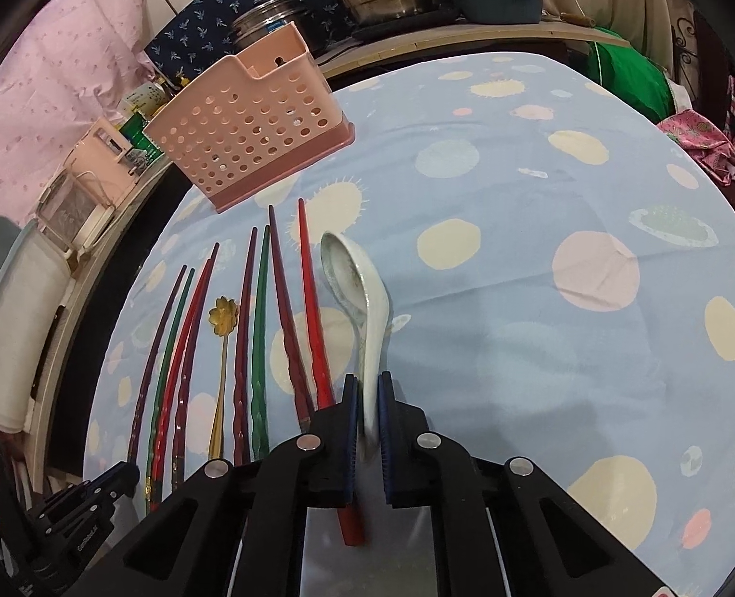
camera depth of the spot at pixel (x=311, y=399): 13.8 cm.
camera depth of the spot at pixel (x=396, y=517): 9.3 cm.
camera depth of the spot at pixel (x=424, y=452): 7.1 cm.
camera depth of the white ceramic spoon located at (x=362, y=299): 14.9 cm.
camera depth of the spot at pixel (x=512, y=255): 13.3 cm.
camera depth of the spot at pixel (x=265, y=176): 28.4 cm.
